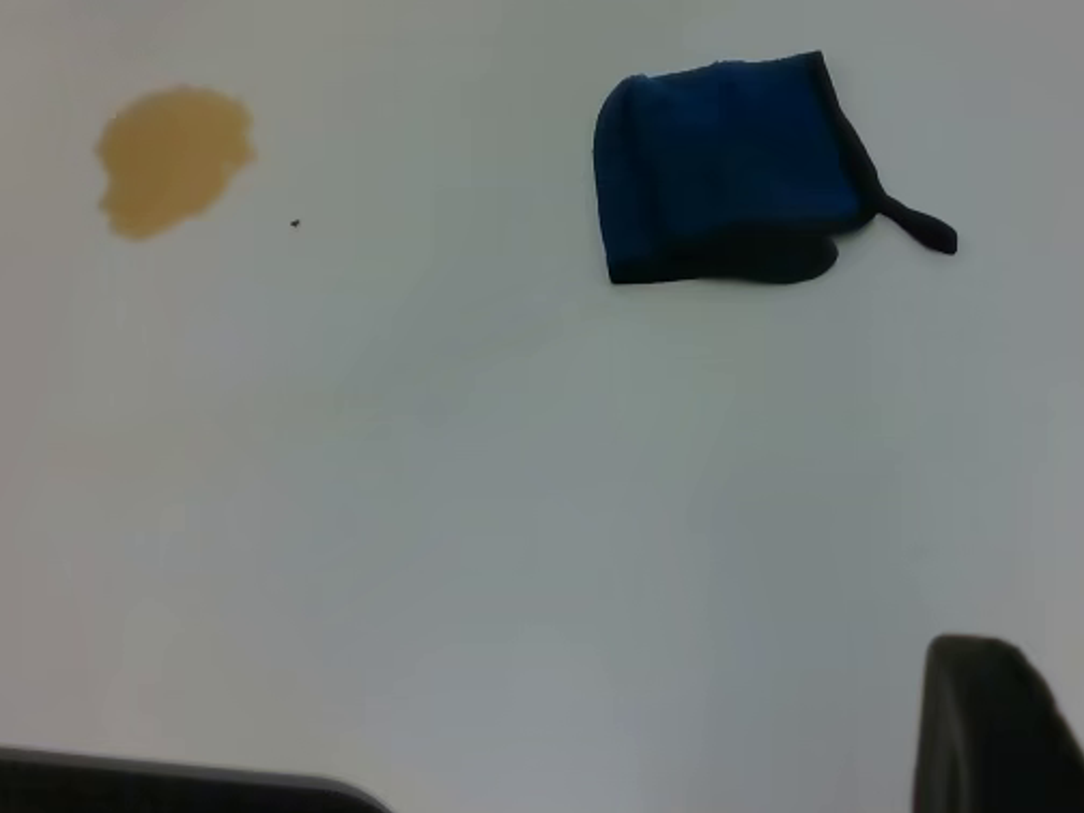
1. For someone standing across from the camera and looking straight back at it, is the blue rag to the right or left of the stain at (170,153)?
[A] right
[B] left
B
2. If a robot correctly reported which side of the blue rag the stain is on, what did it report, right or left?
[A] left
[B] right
A
